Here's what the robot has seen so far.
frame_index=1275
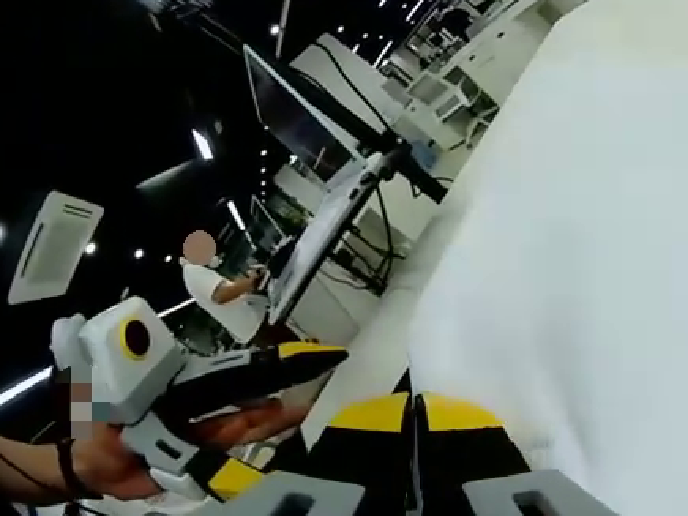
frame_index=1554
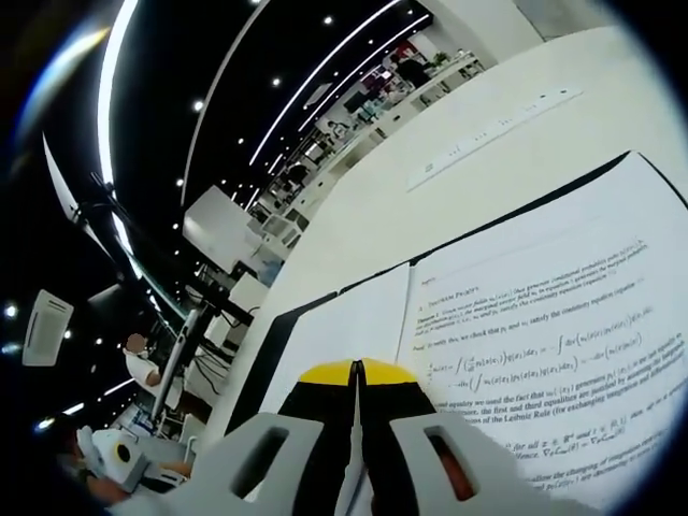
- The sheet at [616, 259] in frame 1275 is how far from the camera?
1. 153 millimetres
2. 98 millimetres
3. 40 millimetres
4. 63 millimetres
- 1.
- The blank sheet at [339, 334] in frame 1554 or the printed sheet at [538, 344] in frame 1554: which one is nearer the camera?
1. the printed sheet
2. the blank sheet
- 1.
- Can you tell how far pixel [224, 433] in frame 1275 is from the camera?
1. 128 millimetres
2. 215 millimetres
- 2.
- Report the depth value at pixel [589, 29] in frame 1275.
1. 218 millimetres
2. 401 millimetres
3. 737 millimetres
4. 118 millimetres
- 2.
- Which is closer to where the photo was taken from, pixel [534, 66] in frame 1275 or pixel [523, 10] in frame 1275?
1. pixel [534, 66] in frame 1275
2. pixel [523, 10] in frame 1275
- 1.
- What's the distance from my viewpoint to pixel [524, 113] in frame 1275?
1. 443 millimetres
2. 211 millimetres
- 1.
